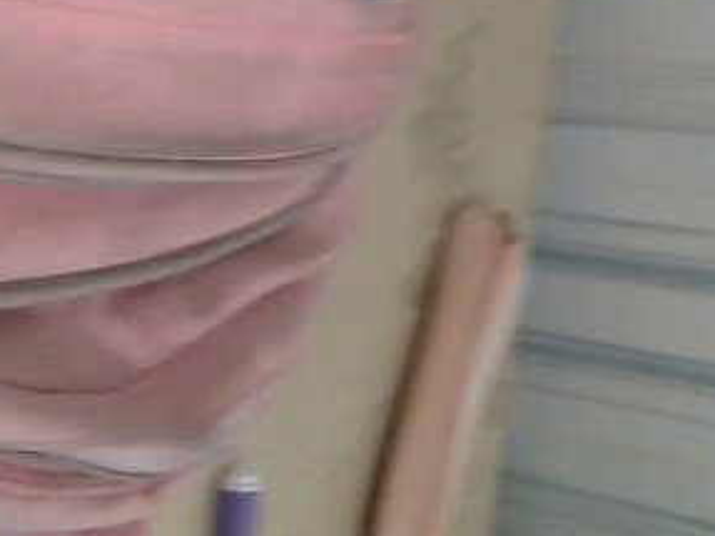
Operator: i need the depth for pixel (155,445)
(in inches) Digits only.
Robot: 8.4
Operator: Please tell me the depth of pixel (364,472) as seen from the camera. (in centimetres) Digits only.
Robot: 50.5
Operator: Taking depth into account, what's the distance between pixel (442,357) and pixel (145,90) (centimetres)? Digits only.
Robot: 36.2
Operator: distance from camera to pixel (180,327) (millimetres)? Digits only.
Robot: 246
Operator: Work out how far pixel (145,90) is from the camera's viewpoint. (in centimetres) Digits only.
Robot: 19.7
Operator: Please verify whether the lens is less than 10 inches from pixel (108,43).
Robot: Yes
